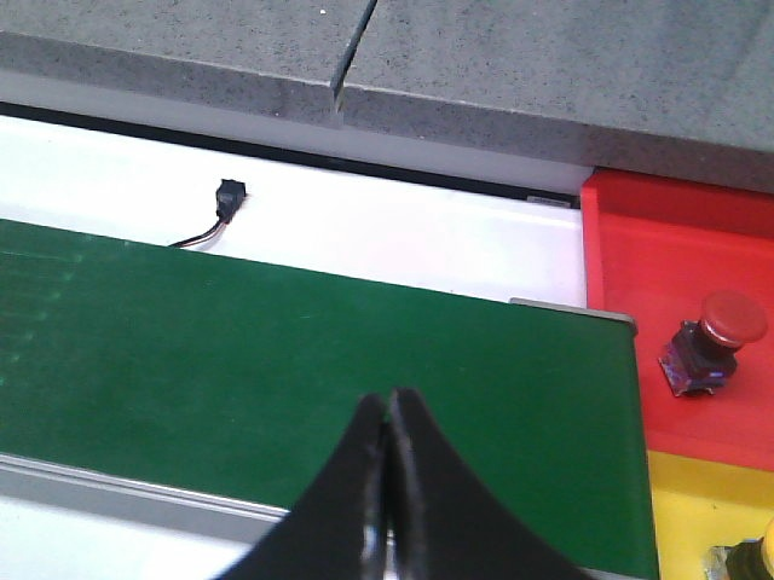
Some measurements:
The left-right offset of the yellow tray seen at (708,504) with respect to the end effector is 0.19 m right.
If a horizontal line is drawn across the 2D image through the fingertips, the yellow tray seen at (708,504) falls below it.
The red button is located 0.32 m from the end effector's fingertips.
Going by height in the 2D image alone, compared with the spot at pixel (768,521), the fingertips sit higher.
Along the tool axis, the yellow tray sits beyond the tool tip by 0.20 m.
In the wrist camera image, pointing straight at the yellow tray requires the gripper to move down.
